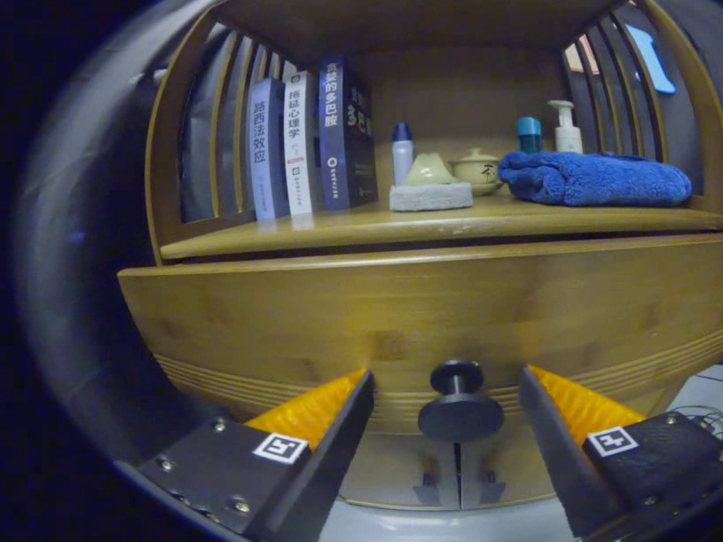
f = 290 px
farther from camera (the point at column 359, row 317 vs the point at column 568, row 412) = the point at column 359, row 317
the point at column 561, row 166 observed depth = 17.9 cm
nearer to lens (the point at column 455, row 239 / the point at column 506, row 161) = the point at column 455, row 239
the point at column 410, row 204 observed depth = 23.1 cm
